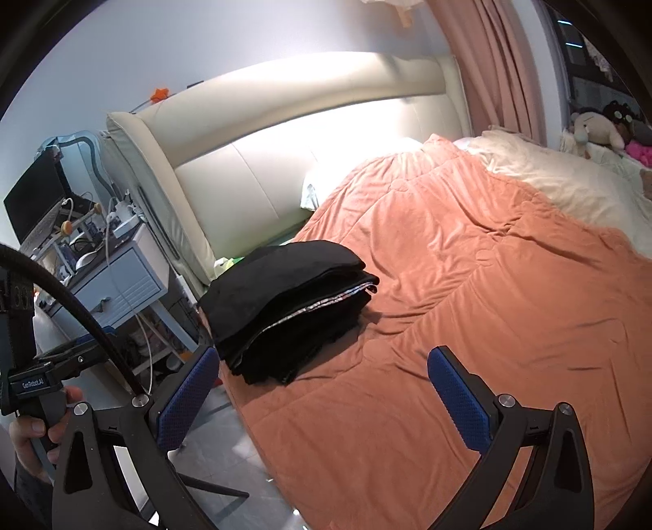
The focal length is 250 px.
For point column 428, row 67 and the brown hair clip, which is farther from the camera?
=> not visible
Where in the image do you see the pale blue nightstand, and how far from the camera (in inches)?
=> column 118, row 281, 21 inches
